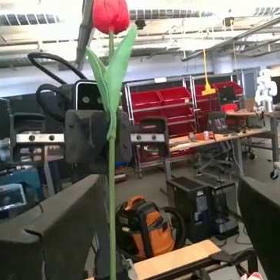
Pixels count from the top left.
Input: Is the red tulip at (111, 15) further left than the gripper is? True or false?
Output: True.
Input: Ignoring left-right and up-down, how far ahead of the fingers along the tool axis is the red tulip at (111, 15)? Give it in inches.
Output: Around 6.2 inches.
